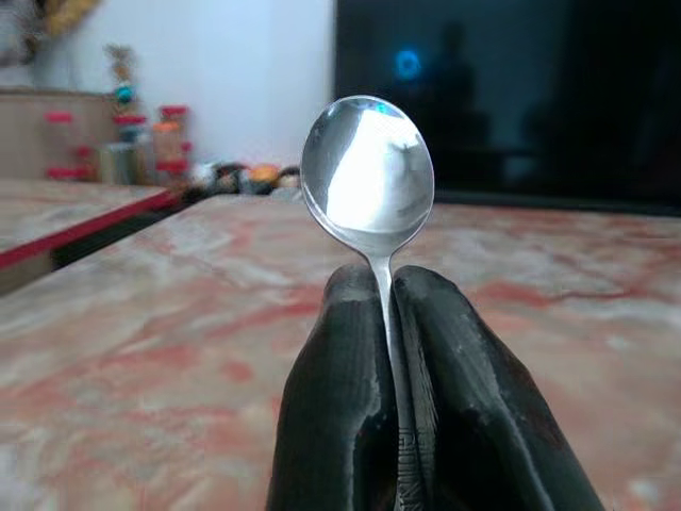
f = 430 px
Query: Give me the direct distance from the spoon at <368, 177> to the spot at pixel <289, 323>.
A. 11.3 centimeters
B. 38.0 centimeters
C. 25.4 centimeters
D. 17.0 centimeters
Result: C
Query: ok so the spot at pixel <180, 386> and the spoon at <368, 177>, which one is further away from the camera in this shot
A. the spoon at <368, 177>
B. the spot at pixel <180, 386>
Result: B
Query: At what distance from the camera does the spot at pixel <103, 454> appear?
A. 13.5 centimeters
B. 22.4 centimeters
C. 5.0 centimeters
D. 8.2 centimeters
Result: B
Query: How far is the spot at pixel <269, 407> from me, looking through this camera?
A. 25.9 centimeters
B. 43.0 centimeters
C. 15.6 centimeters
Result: A
